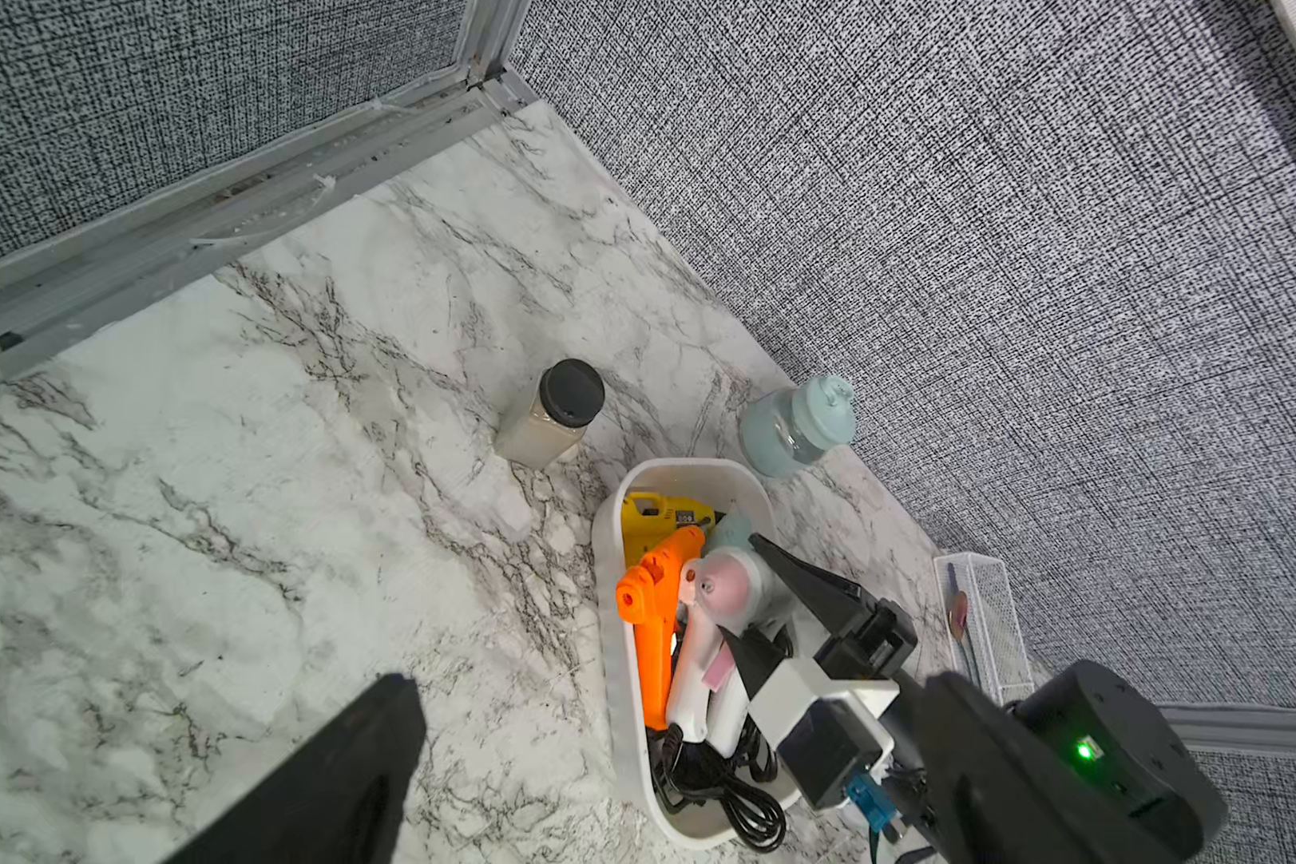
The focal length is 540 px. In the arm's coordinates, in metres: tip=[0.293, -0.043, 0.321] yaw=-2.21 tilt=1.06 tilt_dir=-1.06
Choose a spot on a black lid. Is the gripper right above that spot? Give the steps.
Black lid: at (553, 420)
Going straight down, the gripper lands at: (365, 681)
Offset right in the picture ~ 0.068 m
Offset up in the picture ~ 0.145 m
Picture right, in the arm's axes = (cos(yaw), sin(yaw)) = (cos(-2.21), sin(-2.21)) = (-0.597, -0.803)
Picture up, in the arm's axes = (-sin(yaw), cos(yaw)) = (0.803, -0.597)
Move = offset right * picture right + offset up * picture up = 0.068 * (-0.597, -0.803) + 0.145 * (0.803, -0.597) = (0.076, -0.141) m
Target = tip + move = (0.293, -0.043) + (0.076, -0.141) = (0.369, -0.184) m
Length of the move = sqrt(0.076**2 + (-0.141)**2) = 0.160 m
Lined up (within 0.02 m)? 0.160 >= 0.02, so no
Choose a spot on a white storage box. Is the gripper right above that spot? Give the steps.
White storage box: at (614, 651)
Going straight down, the gripper lands at: (365, 681)
Offset right in the picture ~ 0.150 m
Offset up in the picture ~ 0.017 m
Picture right, in the arm's axes = (cos(yaw), sin(yaw)) = (cos(-2.21), sin(-2.21)) = (-0.597, -0.803)
Picture up, in the arm's axes = (-sin(yaw), cos(yaw)) = (0.803, -0.597)
Move = offset right * picture right + offset up * picture up = 0.150 * (-0.597, -0.803) + 0.017 * (0.803, -0.597) = (-0.076, -0.131) m
Target = tip + move = (0.293, -0.043) + (-0.076, -0.131) = (0.217, -0.174) m
Length of the move = sqrt((-0.076)**2 + (-0.131)**2) = 0.151 m
Lined up (within 0.02 m)? 0.151 >= 0.02, so no
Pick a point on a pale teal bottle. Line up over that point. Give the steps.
Pale teal bottle: at (792, 427)
Going straight down, the gripper lands at: (365, 681)
Offset right in the picture ~ 0.316 m
Offset up in the picture ~ 0.201 m
Picture right, in the arm's axes = (cos(yaw), sin(yaw)) = (cos(-2.21), sin(-2.21)) = (-0.597, -0.803)
Picture up, in the arm's axes = (-sin(yaw), cos(yaw)) = (0.803, -0.597)
Move = offset right * picture right + offset up * picture up = 0.316 * (-0.597, -0.803) + 0.201 * (0.803, -0.597) = (-0.027, -0.374) m
Target = tip + move = (0.293, -0.043) + (-0.027, -0.374) = (0.266, -0.417) m
Length of the move = sqrt((-0.027)**2 + (-0.374)**2) = 0.375 m
Already lined up (within 0.02 m)? 0.375 >= 0.02, so no
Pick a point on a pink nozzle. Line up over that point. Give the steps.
Pink nozzle: at (724, 580)
Going straight down, the gripper lands at: (365, 681)
Offset right in the picture ~ 0.166 m
Offset up in the picture ~ 0.051 m
Picture right, in the arm's axes = (cos(yaw), sin(yaw)) = (cos(-2.21), sin(-2.21)) = (-0.597, -0.803)
Picture up, in the arm's axes = (-sin(yaw), cos(yaw)) = (0.803, -0.597)
Move = offset right * picture right + offset up * picture up = 0.166 * (-0.597, -0.803) + 0.051 * (0.803, -0.597) = (-0.058, -0.164) m
Target = tip + move = (0.293, -0.043) + (-0.058, -0.164) = (0.235, -0.207) m
Length of the move = sqrt((-0.058)**2 + (-0.164)**2) = 0.174 m
Already lined up (within 0.02 m)? 0.174 >= 0.02, so no
